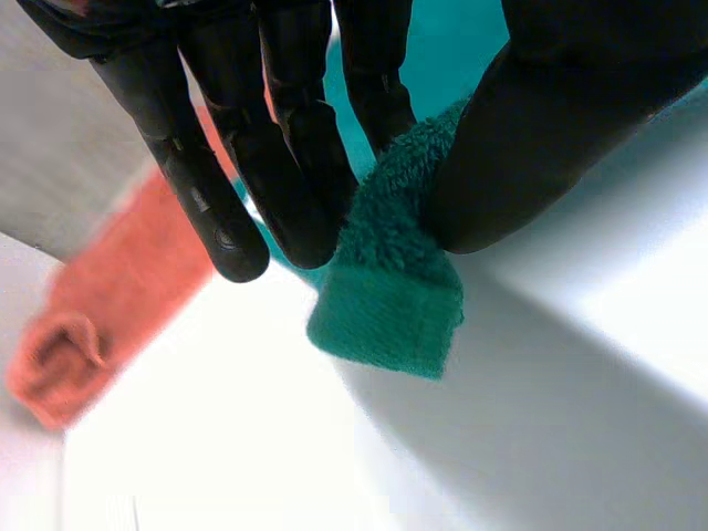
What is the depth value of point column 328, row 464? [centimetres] approximately 25.0 cm
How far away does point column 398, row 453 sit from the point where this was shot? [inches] approximately 9.3 in
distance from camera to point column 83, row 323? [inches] approximately 14.7 in
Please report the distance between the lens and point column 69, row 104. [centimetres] approximately 62.8 cm
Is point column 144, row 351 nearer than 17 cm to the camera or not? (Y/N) N
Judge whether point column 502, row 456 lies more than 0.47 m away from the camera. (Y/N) N
